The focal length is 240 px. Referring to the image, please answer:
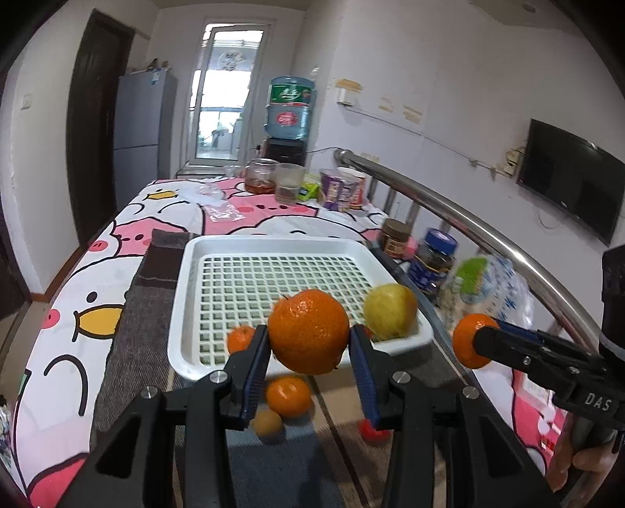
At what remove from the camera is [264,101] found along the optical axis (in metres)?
2.222

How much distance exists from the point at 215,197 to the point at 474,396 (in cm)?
67.7

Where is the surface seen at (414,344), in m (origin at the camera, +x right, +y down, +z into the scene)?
(0.126, 0.090, 0.257)

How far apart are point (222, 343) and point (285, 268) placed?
17.2 centimetres

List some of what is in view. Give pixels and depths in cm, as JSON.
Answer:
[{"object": "brown longan", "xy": [268, 425], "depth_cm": 16.9}, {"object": "white slotted tray", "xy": [184, 274], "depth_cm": 28.2}, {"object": "orange tangerine", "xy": [309, 331], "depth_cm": 10.4}]

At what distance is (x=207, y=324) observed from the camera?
0.840ft

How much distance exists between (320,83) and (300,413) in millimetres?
1444

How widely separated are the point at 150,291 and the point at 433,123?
164.3 centimetres

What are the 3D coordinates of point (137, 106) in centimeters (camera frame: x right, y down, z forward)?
(-151.0, -143.7, 133.2)

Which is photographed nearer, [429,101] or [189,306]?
[189,306]

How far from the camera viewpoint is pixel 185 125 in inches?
83.95

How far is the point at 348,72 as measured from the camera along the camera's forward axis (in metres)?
0.916

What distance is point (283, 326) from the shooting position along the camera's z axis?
0.347 ft

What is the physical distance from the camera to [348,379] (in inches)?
9.57

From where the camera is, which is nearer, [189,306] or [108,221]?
[189,306]

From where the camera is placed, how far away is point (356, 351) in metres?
0.102

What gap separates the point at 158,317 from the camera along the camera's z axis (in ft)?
0.830

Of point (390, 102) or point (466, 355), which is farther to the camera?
point (390, 102)
